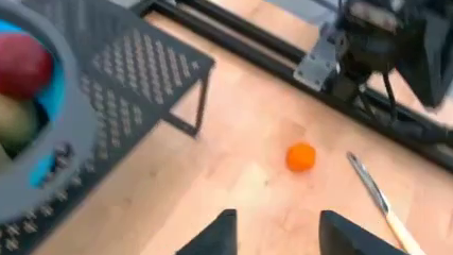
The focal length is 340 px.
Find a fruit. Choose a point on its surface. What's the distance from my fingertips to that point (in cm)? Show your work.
Where the fingertips would meet: at (276, 222), depth ≈ 11.0 cm
Fruit: at (14, 58), depth ≈ 23.4 cm
Forward = object depth - fingertip depth = 23.4 - 11.0 = 12.4 cm
Right of the fingertips ≈ -16.9 cm
Down from the fingertips ≈ -9.0 cm
Total distance = √(forward² + right² + down²) = √(12.4² + (-16.9)² + (-9.0)²) = 22.8 cm
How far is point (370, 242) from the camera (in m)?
0.080
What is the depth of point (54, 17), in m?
0.373
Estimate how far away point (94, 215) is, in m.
0.407
